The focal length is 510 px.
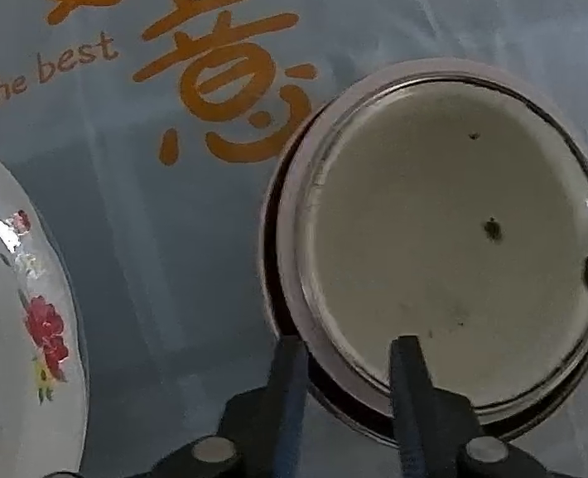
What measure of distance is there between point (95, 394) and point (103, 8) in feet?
0.567

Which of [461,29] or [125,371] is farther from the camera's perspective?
[461,29]

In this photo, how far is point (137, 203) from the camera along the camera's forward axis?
0.202 metres

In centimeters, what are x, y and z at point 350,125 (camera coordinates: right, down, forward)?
(1.6, -3.3, 14.4)

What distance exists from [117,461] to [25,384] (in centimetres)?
5.1

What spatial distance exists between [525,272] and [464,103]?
65 millimetres

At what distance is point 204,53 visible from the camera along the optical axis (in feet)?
0.706

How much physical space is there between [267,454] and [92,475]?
14.4cm

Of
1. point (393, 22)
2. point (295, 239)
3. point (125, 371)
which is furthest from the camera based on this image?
point (393, 22)

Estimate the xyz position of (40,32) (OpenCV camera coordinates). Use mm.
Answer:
(-124, -96, 208)

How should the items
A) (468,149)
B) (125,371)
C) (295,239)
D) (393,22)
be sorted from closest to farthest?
(295,239) < (468,149) < (125,371) < (393,22)

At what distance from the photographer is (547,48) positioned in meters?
0.240

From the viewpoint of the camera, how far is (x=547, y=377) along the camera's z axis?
0.480 feet

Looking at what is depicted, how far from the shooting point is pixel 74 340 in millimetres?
149

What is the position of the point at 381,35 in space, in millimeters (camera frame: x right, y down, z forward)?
(41, -97, 227)

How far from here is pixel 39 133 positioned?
0.201m

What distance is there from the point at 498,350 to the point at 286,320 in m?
0.079

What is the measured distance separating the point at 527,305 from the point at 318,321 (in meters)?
0.082

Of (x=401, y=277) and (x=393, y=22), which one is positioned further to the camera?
(x=393, y=22)

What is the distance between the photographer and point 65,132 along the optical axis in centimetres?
20.3

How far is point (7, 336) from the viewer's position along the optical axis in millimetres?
169

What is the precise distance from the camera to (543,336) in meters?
0.157

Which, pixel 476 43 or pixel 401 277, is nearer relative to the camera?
pixel 401 277
